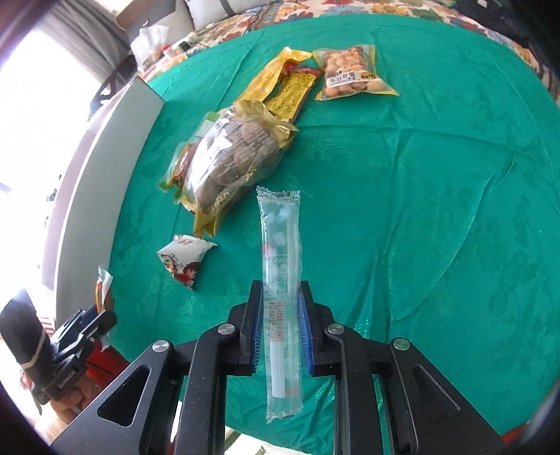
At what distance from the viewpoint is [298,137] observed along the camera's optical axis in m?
0.200

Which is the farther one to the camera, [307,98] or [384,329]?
[307,98]

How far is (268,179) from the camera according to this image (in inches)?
7.81

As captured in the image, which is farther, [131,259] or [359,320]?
[131,259]

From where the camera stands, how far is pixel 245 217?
196 millimetres

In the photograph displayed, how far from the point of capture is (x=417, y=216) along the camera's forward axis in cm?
14.1

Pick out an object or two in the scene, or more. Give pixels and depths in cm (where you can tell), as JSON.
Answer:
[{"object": "yellow packet", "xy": [287, 88], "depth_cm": 21.3}, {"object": "gold bag", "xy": [228, 165], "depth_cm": 16.0}, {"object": "peanut bag", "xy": [350, 74], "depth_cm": 17.6}, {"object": "small white packet", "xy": [184, 259], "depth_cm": 18.5}, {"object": "long clear tube-shaped packet", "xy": [280, 238]}]

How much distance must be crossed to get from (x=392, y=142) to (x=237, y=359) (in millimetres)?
198

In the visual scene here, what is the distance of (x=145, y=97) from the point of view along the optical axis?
1.069 ft

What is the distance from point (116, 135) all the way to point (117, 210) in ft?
0.467

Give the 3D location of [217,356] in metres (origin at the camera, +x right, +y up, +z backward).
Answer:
(-0.019, -0.041, -0.060)

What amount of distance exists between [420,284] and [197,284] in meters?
0.193

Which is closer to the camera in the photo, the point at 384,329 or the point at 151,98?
the point at 384,329

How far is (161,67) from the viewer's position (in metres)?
0.762

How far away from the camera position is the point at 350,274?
0.149 m

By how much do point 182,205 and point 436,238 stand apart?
0.255 meters

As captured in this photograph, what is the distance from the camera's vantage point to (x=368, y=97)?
0.606ft

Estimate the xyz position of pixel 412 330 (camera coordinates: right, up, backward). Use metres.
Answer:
(0.097, -0.071, -0.120)
